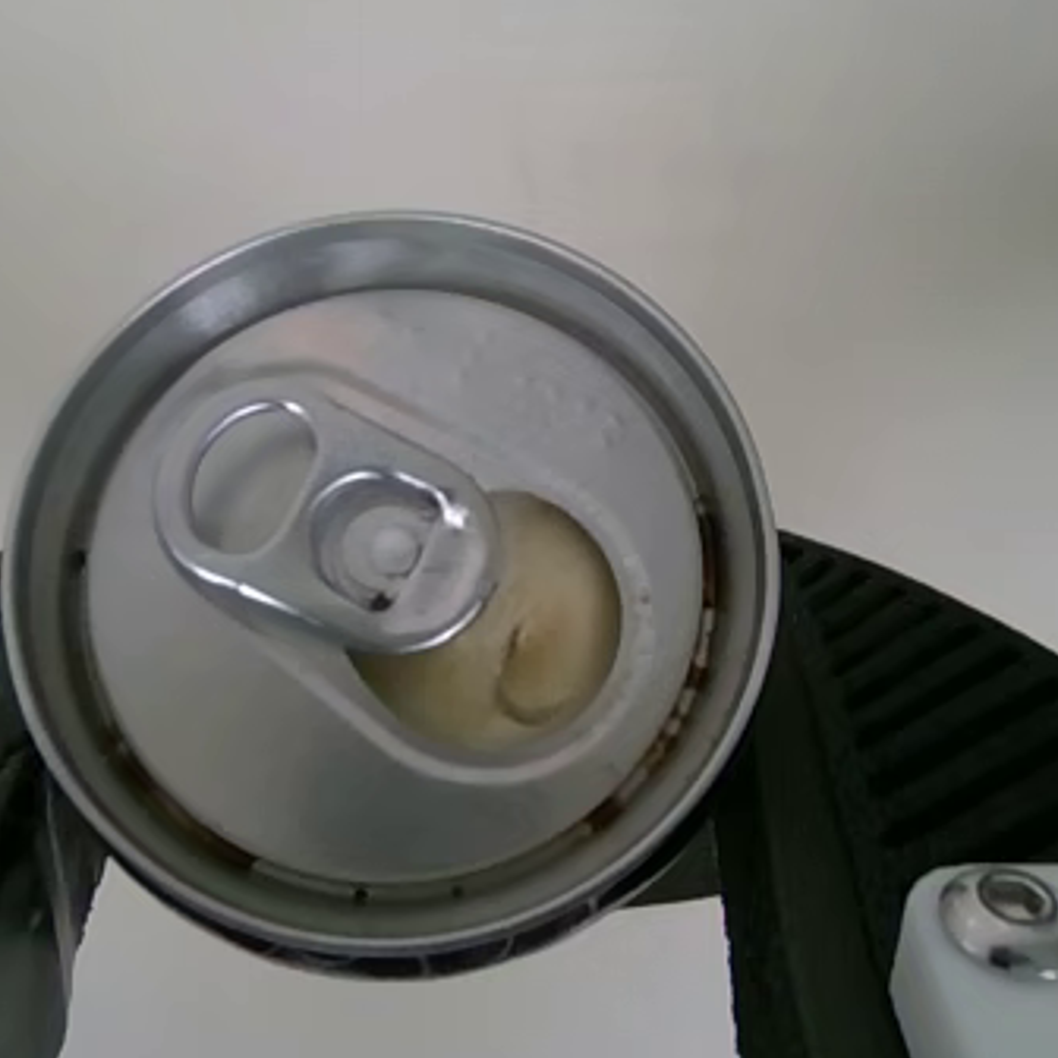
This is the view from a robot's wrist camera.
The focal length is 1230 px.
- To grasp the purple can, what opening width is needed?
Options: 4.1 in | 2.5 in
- 2.5 in
